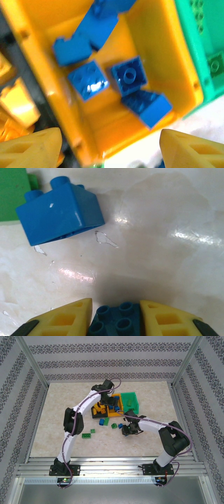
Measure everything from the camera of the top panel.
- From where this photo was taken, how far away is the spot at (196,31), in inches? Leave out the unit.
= 4.6
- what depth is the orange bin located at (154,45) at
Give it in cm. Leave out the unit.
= 14.5
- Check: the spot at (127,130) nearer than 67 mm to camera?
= no
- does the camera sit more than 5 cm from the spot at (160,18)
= yes
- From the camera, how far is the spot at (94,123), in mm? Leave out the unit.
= 183
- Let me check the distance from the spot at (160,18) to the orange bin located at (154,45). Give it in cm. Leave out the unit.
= 3.0
